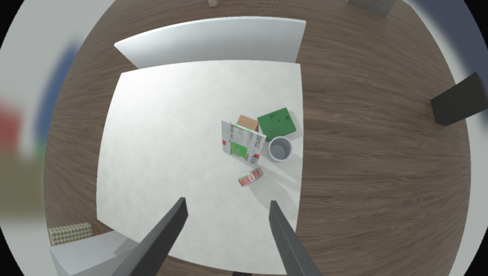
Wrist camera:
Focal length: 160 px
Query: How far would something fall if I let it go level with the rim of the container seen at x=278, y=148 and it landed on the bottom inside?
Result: 11.5cm
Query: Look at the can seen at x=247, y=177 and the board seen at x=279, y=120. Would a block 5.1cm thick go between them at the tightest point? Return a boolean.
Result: true
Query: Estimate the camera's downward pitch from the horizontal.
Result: 77 degrees
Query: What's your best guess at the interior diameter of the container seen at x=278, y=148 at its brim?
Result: 6.6cm
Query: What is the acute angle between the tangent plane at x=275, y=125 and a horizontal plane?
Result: 0 degrees
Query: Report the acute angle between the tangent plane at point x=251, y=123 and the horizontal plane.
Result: 0 degrees
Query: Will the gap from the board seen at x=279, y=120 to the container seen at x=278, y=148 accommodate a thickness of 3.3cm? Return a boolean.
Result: false
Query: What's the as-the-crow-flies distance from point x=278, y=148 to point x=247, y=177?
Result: 16.9cm
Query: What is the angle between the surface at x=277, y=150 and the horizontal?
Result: 0 degrees
